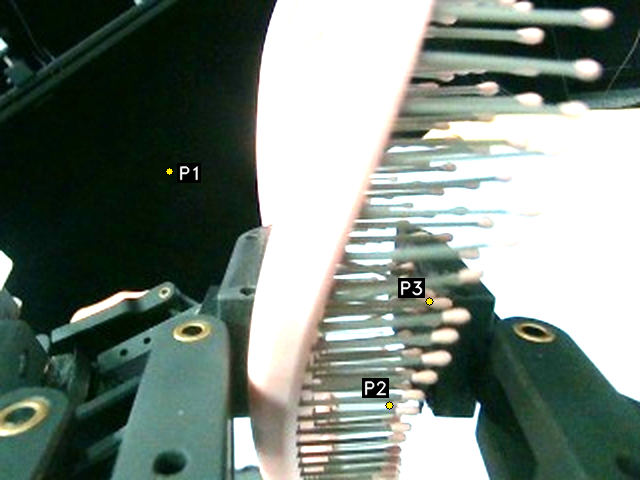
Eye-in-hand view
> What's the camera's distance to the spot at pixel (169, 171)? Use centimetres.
109.8 centimetres
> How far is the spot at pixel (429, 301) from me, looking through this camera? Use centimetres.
7.6 centimetres
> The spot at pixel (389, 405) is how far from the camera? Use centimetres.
8.0 centimetres
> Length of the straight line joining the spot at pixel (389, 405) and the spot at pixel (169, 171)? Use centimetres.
111.4 centimetres
